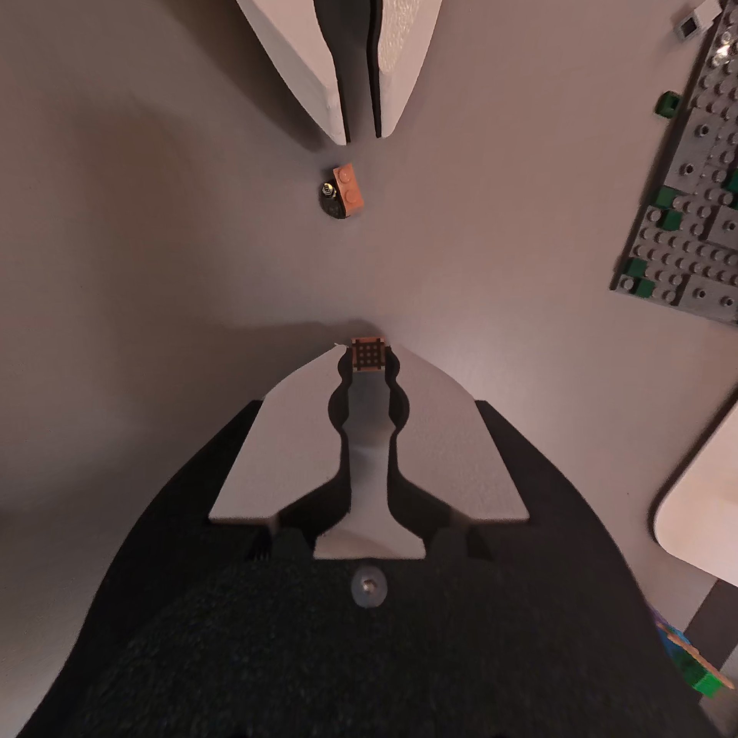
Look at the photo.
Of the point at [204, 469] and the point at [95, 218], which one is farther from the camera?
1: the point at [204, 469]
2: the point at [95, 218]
2

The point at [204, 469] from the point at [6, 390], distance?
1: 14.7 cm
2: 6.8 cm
1

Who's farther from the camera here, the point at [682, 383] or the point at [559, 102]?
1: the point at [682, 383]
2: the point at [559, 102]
1

